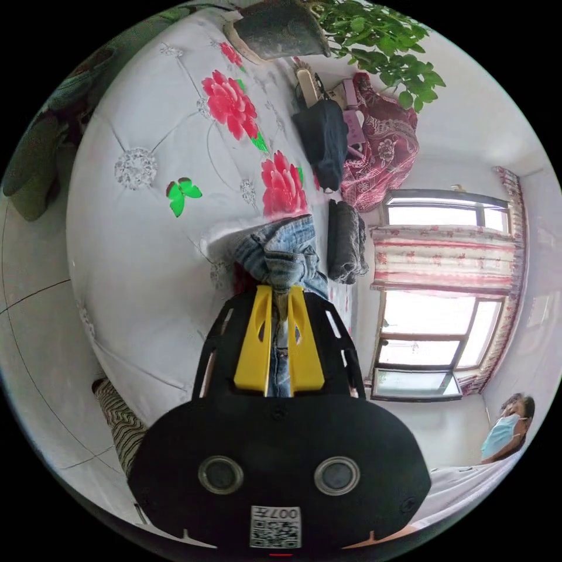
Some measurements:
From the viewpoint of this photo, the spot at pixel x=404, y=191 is 44.7 inches away.
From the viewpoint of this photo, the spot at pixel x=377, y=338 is 81.2 inches away.
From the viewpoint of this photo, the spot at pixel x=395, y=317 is 83.1 inches away.
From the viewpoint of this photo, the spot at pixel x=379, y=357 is 91.7 inches away.
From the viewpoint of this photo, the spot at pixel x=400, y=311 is 81.0 inches away.
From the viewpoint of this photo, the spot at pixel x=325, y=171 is 17.8 inches away.
